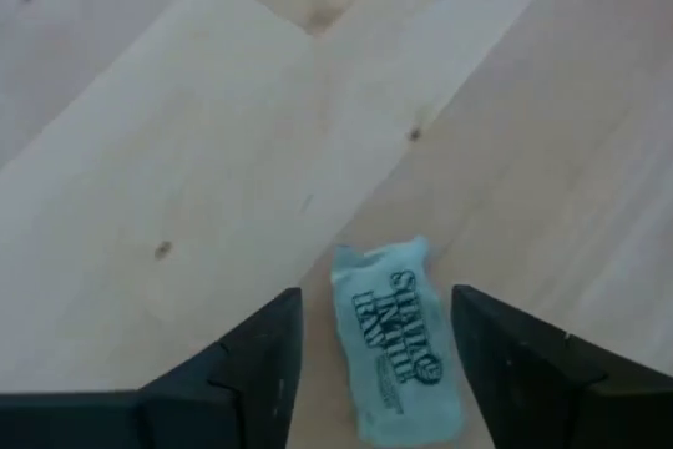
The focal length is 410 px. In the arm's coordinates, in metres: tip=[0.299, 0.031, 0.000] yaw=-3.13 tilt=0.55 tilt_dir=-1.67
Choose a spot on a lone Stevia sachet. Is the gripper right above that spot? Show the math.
Lone Stevia sachet: pixel (389, 337)
Going straight down, the gripper lands at: (371, 299)
Gap right in the picture ≈ 0.005 m
Gap up in the picture ≈ -0.011 m
Picture right, in the arm's axes = (cos(yaw), sin(yaw)) = (cos(-3.13), sin(-3.13)) = (-1.000, -0.012)
Picture up, in the arm's axes = (-sin(yaw), cos(yaw)) = (0.012, -1.000)
Move = gap right × picture right + gap up × picture up = 0.005 × (-1.000, -0.012) + (-0.011) × (0.012, -1.000) = (-0.005, 0.011) m
Target = tip + move = (0.299, 0.031) + (-0.005, 0.011) = (0.294, 0.042) m
Distance to move = √((-0.005)² + 0.011²) = 0.012 m
Lined up (within 0.02 m)? 0.012 < 0.02, so yes
